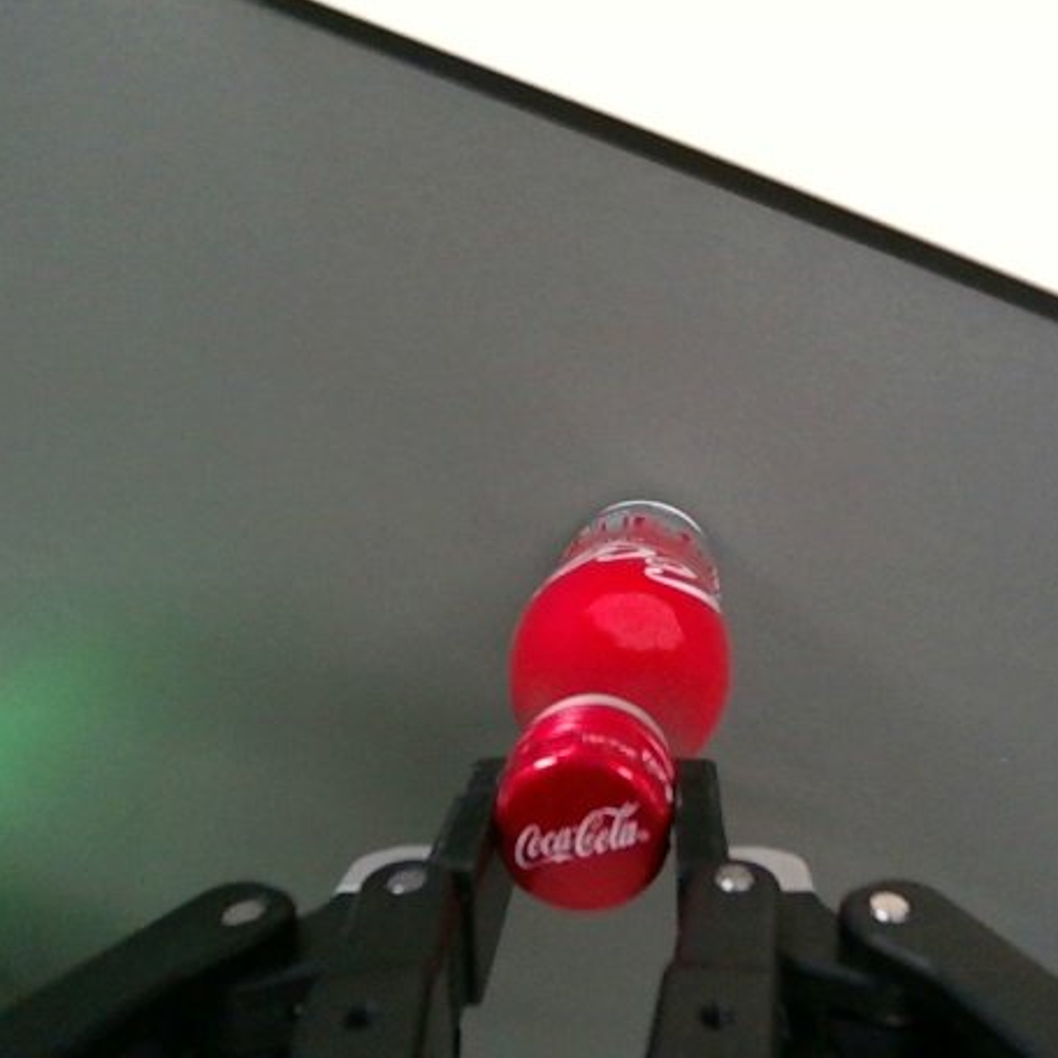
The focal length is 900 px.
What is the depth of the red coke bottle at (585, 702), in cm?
19.4
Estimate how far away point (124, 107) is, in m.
0.300
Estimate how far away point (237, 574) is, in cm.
32.7
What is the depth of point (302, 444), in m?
0.317
